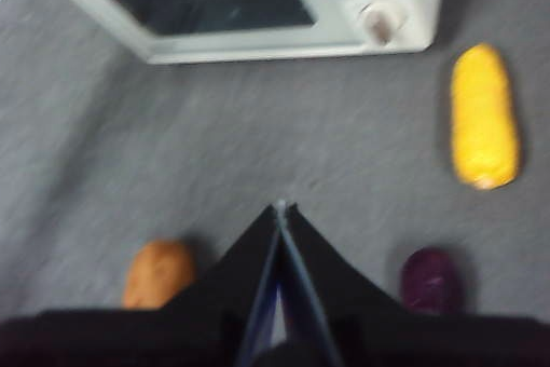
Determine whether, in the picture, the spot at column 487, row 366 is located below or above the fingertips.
below

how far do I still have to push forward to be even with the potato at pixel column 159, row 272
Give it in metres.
0.241

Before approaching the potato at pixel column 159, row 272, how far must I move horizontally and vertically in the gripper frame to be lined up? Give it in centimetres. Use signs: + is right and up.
(-11.1, -20.9)

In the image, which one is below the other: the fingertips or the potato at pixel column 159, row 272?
the potato at pixel column 159, row 272

